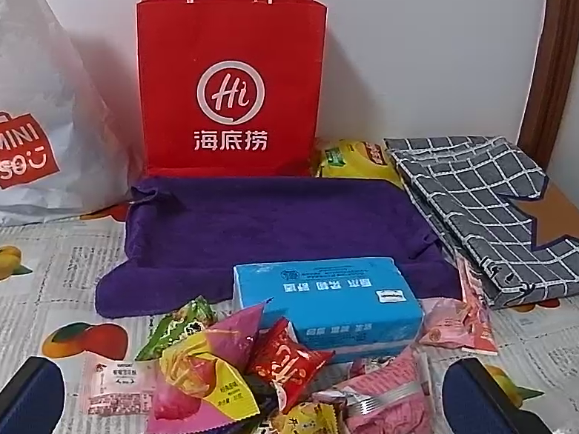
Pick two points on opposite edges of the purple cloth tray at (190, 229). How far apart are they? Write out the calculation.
Real size ~ 34.9 cm
Opposite edges: (125, 248), (431, 230)
Size in pixels = sqrt((431 - 125)**2 + (248 - 230)**2) = 307 px
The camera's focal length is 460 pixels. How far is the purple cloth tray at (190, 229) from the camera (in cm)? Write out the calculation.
Depth = focal length * real size / size in pixels = 460 * 34.9 / 307 = 52.3 cm
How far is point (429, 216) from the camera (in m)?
0.575
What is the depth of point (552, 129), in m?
0.705
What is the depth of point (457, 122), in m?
0.737
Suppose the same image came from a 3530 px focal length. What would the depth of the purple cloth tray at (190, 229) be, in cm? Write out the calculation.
Depth = focal length * real size / size in pixels = 3530 * 34.9 / 307 = 401.3 cm
